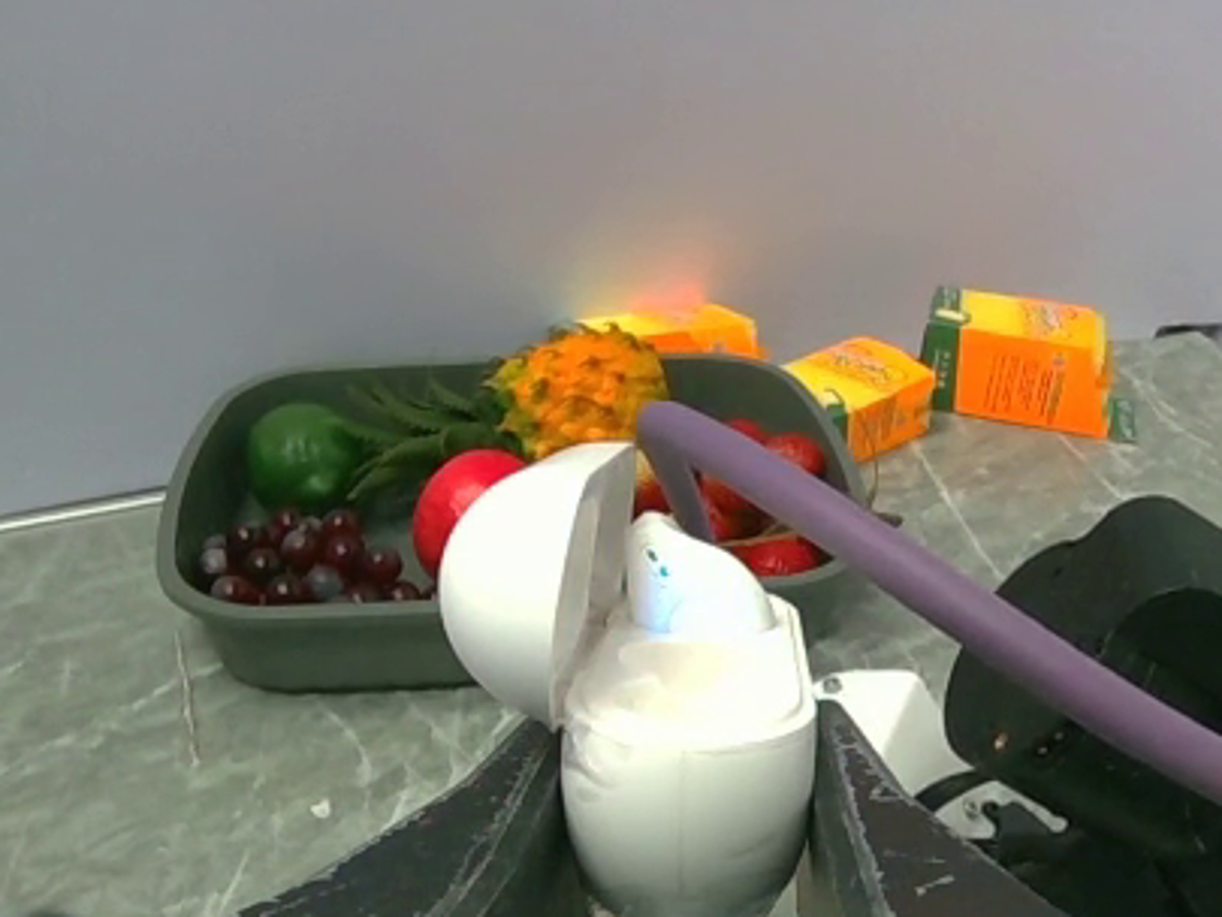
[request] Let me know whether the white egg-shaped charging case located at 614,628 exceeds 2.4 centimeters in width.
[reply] Yes.
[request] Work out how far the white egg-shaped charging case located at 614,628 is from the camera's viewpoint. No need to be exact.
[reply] 13 centimeters.
